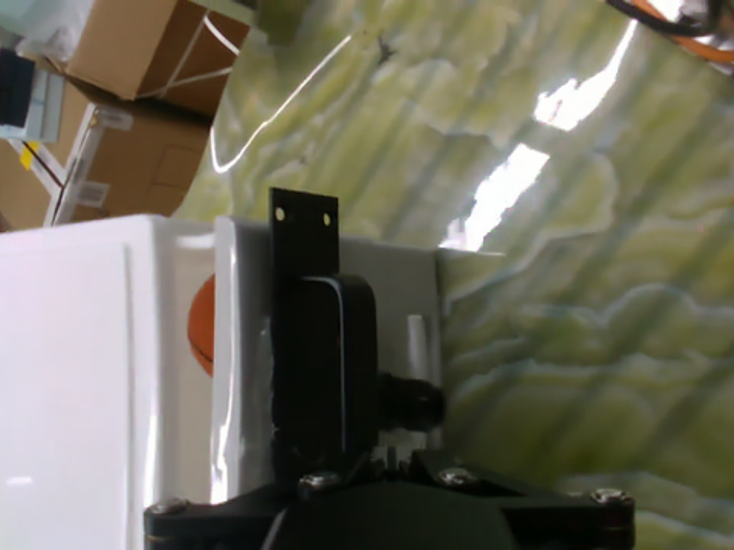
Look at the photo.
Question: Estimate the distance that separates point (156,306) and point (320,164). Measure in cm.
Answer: 24.1

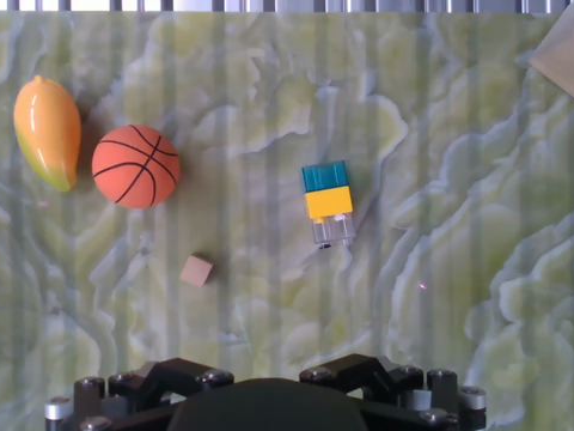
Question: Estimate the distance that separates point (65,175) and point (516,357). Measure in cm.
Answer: 37.3

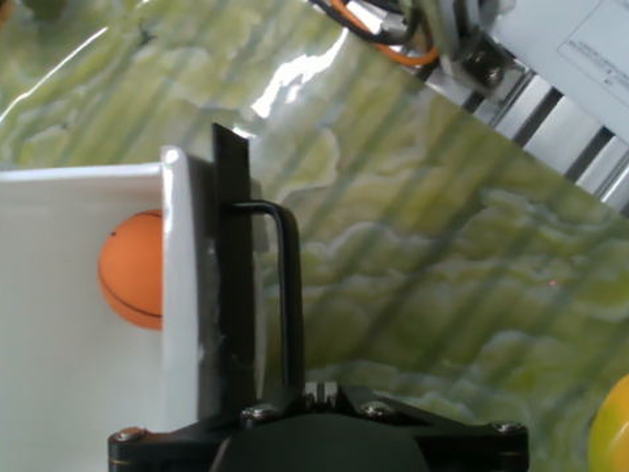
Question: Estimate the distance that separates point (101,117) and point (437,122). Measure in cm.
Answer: 26.2

